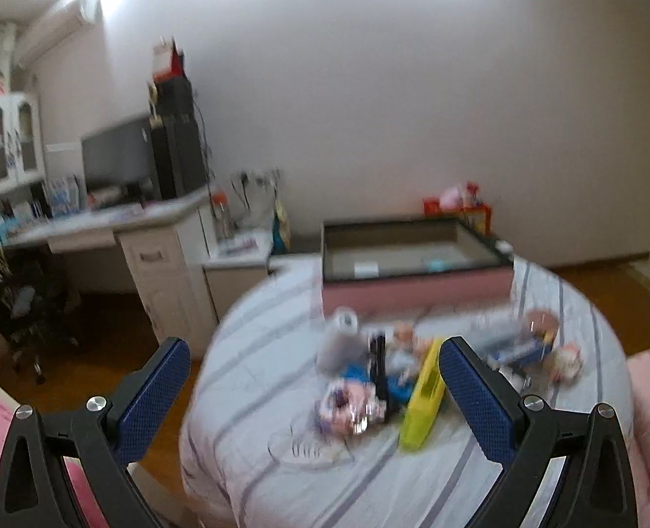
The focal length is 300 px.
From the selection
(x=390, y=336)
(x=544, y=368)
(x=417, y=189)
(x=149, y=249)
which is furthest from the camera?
(x=417, y=189)

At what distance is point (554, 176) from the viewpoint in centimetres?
144.5

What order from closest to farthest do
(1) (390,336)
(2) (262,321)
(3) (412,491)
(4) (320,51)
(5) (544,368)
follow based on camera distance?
1. (3) (412,491)
2. (5) (544,368)
3. (1) (390,336)
4. (2) (262,321)
5. (4) (320,51)

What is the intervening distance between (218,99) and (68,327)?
1.80 metres

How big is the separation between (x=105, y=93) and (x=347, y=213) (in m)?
1.64

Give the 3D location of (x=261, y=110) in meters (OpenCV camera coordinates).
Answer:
(-0.309, -0.759, 1.327)

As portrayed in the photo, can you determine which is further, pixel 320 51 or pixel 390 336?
pixel 320 51

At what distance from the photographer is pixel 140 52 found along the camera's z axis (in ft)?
3.73

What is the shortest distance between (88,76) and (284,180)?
4.913 feet

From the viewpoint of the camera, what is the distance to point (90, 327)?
1.51 m

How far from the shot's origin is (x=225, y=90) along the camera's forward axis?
50.23 inches

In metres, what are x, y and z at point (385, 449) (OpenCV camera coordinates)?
(0.050, 0.149, 0.205)

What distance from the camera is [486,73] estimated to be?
122.2 centimetres

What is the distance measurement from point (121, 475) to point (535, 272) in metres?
0.56

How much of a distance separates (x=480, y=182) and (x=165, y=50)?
175.3cm

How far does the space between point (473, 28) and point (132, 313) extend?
2.71 metres

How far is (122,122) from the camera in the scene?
1.17 meters

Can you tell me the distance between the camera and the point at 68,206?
143.0 centimetres

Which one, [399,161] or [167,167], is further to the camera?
[399,161]

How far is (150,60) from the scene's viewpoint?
1166mm

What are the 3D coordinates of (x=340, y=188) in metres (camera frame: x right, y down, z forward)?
(0.078, -0.383, 1.496)

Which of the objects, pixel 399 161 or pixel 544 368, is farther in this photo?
pixel 399 161

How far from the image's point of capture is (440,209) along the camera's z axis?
137.4 centimetres
